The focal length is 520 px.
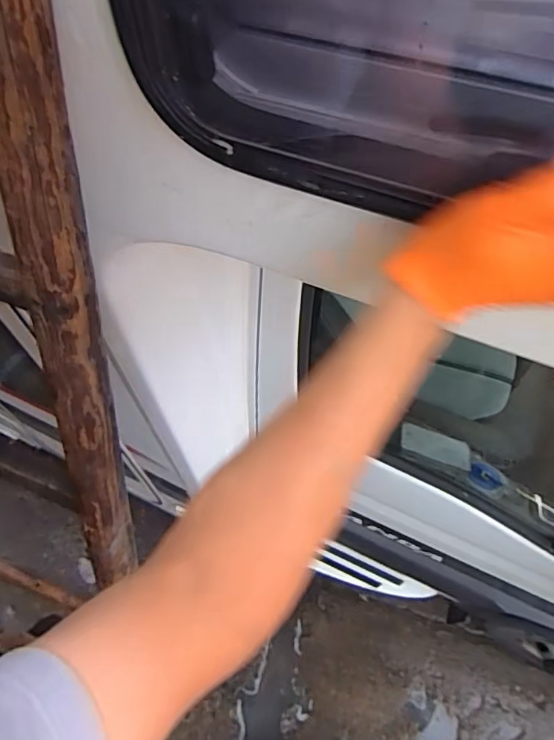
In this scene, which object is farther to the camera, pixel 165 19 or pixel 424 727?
pixel 424 727

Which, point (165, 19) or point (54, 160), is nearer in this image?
point (165, 19)

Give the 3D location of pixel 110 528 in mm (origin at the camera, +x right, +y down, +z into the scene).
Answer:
(-187, 169, 606)

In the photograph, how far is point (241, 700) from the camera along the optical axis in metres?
2.265

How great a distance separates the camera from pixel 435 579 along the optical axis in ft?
5.841

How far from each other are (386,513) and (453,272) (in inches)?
48.18

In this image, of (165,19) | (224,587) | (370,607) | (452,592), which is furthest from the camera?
(370,607)

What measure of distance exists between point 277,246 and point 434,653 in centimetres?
230.3

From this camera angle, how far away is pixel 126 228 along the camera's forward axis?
1.600ft

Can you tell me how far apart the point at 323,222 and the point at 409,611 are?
2321mm

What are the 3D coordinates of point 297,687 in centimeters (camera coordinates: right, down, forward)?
(7.5, 123.1, 225.3)

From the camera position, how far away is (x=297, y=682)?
7.437 ft

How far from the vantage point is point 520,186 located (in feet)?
0.812

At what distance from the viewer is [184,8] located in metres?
0.265

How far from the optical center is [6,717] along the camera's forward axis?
0.738 ft

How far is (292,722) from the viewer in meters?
2.182

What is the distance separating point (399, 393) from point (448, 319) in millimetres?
57

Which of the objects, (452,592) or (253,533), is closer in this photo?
(253,533)

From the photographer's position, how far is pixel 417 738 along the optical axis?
84.57 inches

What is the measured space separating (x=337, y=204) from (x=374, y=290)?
86 millimetres

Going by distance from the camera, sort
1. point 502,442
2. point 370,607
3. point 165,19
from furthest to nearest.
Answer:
1. point 370,607
2. point 502,442
3. point 165,19

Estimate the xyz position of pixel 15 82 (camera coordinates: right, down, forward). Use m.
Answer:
(-0.158, -0.175, 0.293)

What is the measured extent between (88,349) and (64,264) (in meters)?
0.088
